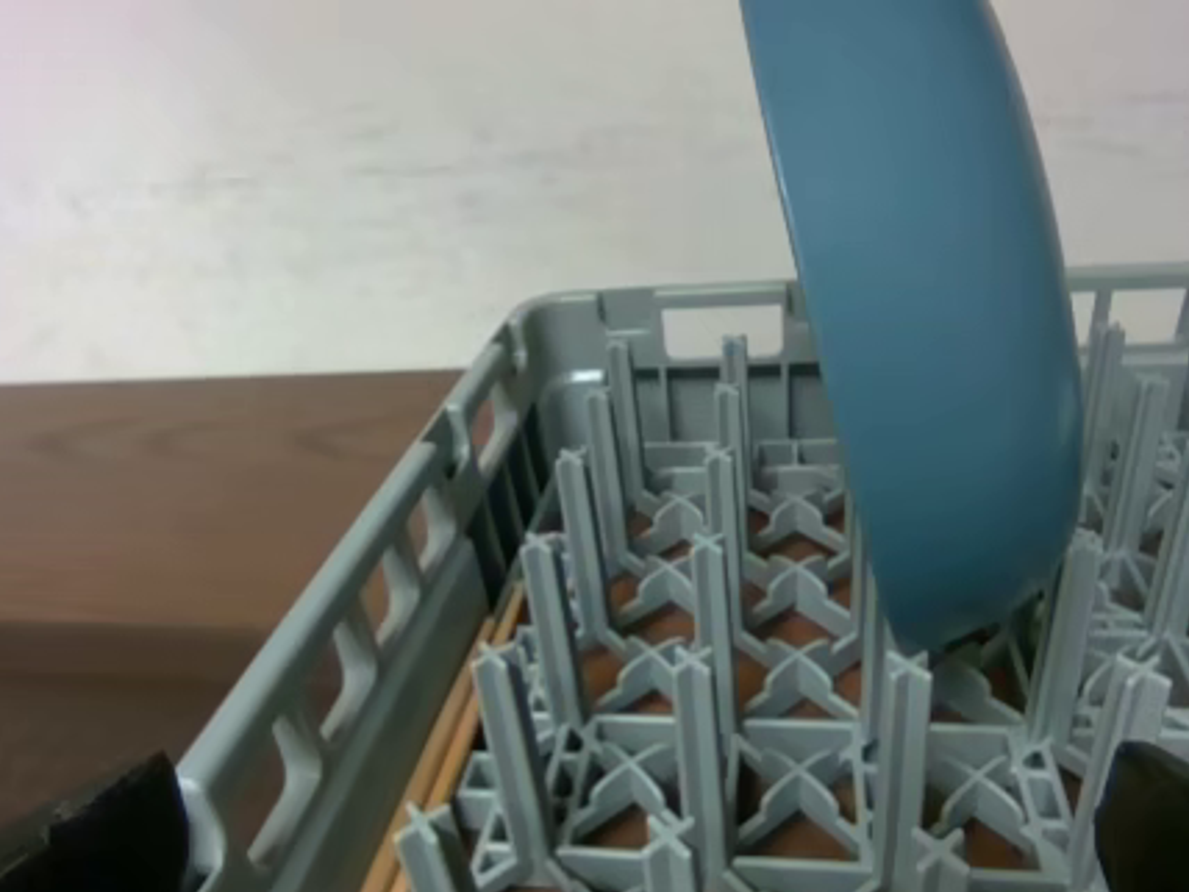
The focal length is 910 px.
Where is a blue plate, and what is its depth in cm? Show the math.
Position in the image: (893, 109)
Endpoints: (815, 329), (1061, 273)
Span in pixels = √((1061 − 815)² + (329 − 273)²) = 252 px
Actual span ≈ 4.7 cm
Depth = focal length × actual span / span in pixels = 910 × 4.7 / 252 = 17.0 cm
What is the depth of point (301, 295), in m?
0.65
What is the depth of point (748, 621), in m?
0.36
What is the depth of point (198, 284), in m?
0.66
